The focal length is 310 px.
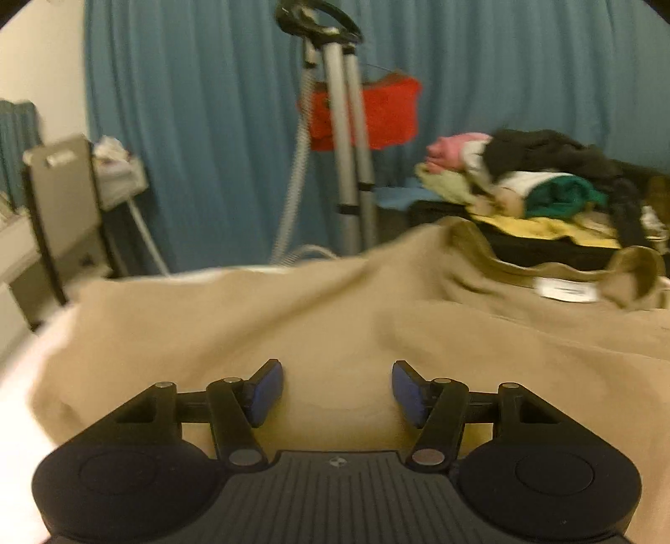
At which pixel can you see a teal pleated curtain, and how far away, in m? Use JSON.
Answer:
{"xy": [201, 125], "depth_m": 1.068}

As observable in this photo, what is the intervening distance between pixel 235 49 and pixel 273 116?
34.8 cm

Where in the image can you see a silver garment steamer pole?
(347, 138)

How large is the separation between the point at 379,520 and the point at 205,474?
0.04 meters

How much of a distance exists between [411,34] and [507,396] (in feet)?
4.07

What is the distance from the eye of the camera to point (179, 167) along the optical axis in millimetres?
1166

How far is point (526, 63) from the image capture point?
807mm

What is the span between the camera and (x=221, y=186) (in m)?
1.21

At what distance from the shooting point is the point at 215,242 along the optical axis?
134.7 cm

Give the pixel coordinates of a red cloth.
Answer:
(389,112)

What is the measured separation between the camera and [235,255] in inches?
54.11

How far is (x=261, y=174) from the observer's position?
3.860 ft

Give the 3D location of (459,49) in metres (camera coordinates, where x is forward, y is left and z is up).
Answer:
(0.835, -0.447, 0.898)

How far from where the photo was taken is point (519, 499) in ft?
0.13

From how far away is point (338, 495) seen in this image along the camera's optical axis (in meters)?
0.05

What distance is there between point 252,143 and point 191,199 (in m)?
0.39

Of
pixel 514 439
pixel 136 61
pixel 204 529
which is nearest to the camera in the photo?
pixel 204 529

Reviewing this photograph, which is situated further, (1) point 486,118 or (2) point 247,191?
(2) point 247,191

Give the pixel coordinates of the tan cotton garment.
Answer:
(292, 317)

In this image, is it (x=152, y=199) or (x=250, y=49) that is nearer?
(x=250, y=49)

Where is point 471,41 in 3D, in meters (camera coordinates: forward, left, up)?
(0.806, -0.496, 0.935)
